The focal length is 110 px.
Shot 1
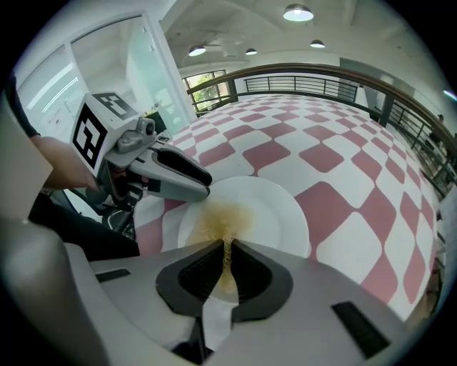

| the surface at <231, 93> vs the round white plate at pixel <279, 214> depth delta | 80.9 centimeters |
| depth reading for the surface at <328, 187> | 12.1 centimeters |
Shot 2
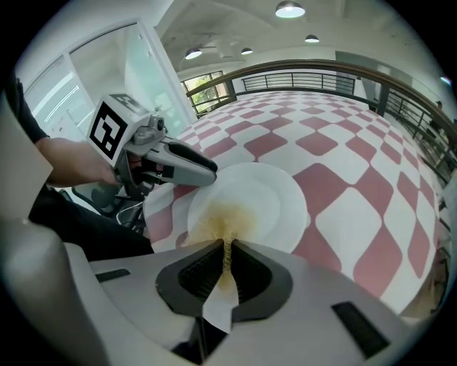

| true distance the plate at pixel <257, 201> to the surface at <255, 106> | 46.2 centimeters |
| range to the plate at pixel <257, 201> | 13.3 centimeters |
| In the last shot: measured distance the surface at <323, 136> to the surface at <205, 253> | 29.4 centimeters |
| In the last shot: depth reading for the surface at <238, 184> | 15.8 centimeters |
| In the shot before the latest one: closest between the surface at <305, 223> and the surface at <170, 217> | the surface at <305, 223> |
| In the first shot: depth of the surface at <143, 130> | 9.9 centimeters |
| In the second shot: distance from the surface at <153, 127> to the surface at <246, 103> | 55.1 centimeters |
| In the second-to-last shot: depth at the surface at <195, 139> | 32.9 centimeters |
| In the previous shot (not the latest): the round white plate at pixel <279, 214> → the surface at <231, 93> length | 127.7 centimeters |
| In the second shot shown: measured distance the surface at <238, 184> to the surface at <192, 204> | 7.9 centimeters |
